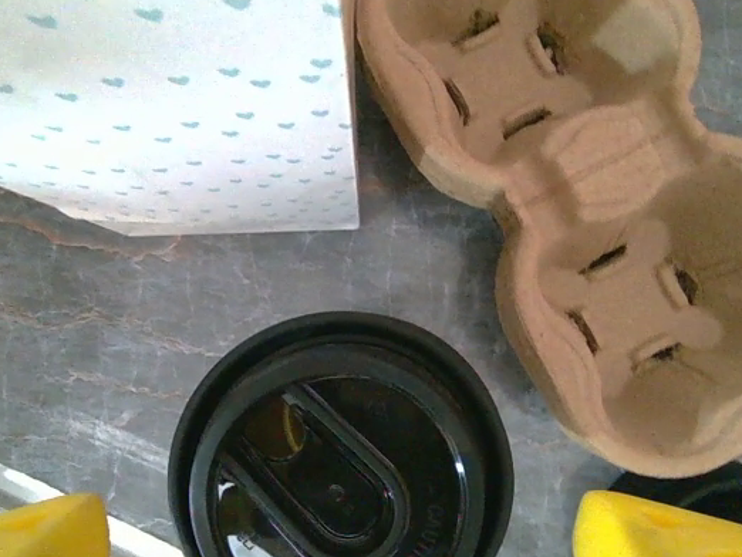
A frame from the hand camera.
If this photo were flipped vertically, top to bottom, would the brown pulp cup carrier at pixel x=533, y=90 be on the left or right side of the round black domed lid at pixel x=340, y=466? right
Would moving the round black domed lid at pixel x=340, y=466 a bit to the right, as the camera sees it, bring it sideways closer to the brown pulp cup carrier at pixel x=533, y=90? yes
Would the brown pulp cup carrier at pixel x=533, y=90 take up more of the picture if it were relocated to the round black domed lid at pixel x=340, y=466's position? yes
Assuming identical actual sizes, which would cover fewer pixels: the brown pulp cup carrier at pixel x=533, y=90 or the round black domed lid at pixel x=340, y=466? the brown pulp cup carrier
